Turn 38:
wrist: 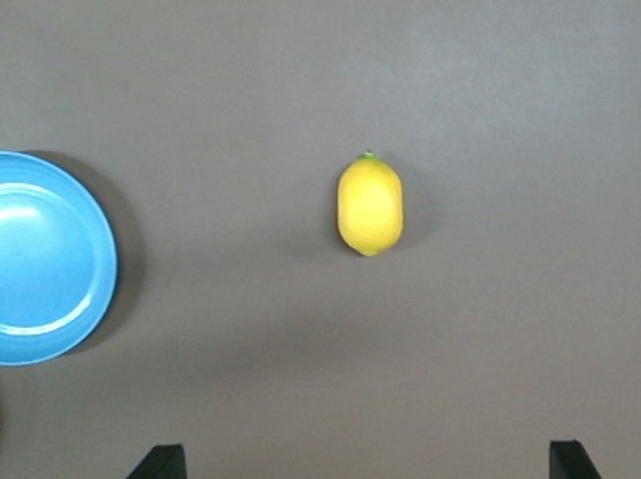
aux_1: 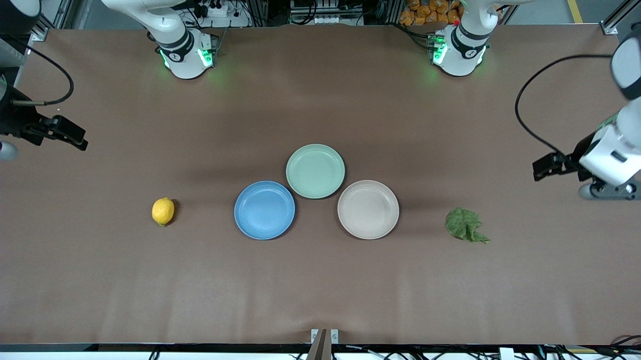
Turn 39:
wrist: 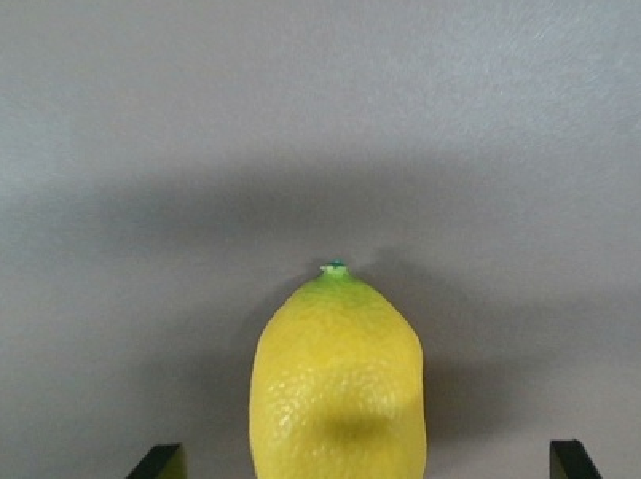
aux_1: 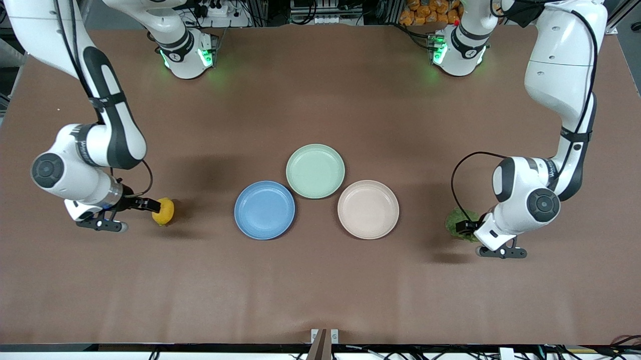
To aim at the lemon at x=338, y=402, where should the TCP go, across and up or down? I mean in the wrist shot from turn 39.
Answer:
1.1 centimeters to the left, 0.3 centimeters up
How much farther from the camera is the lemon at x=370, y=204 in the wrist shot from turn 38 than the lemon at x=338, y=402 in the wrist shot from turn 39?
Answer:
34.4 centimeters
